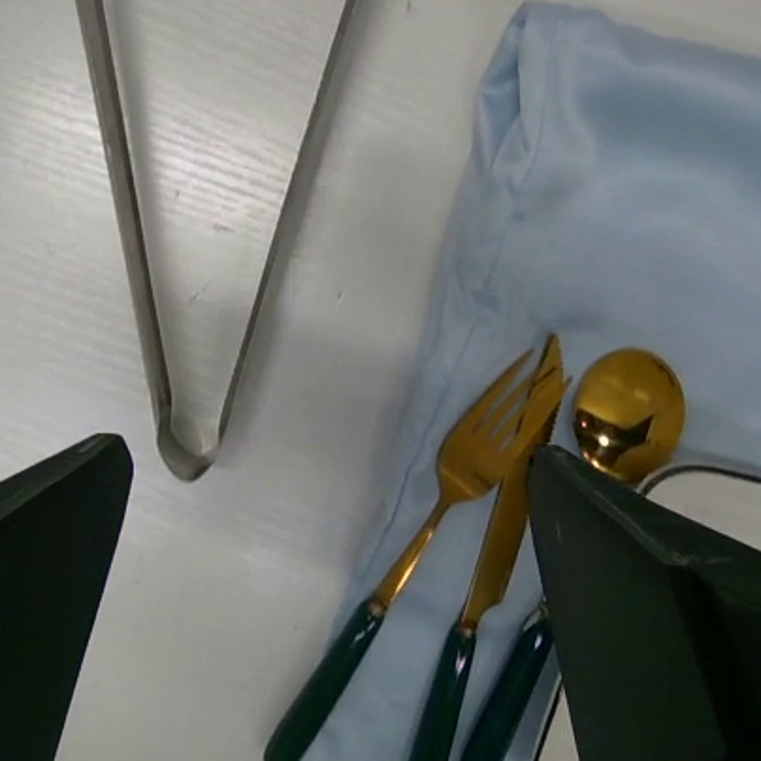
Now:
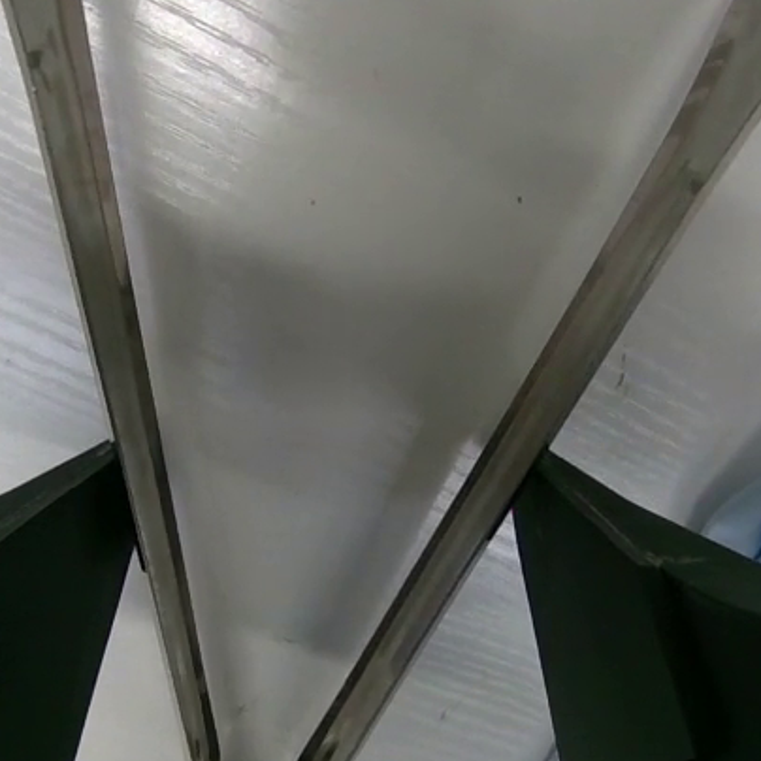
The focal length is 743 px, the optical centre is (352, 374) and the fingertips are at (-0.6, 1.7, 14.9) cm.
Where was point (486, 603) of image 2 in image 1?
[343, 208]
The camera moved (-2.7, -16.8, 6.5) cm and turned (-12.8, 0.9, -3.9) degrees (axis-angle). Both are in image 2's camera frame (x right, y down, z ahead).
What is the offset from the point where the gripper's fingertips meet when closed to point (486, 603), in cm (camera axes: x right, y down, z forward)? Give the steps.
Match in image 1: (343, 208)
Lens distortion: small
Corrected for the turn = (343, 208) rotated by (12.8, -0.9, 3.9) degrees = (348, 21)
Disparity in y = 21 − 603 = -582 px
Pixels from centre = 21 − 374 = -353 px
Depth = (focal length × move down − pixels from centre × move ahead) ÷ disparity = (743 × (-16.8) − (-353) × 6.5) ÷ (-582) = (-12482.4 − (-2294.5)) ÷ (-582) = -10187.9 ÷ (-582) = 17.5 cm
Right of the camera = (x − centre x) × depth ÷ focal length = (486 − 352) × 17.5 ÷ 743 = 3.2 cm
Down from the camera = (y − centre y) × depth ÷ focal length = (603 − 374) × 17.5 ÷ 743 = 5.4 cm
From the fingertips = (right, down, depth) − fingertips = (3.2, 5.4, 17.5) − (-0.6, 1.7, 14.9) = (3.8, 3.7, 2.6) cm
Between the fingers? no
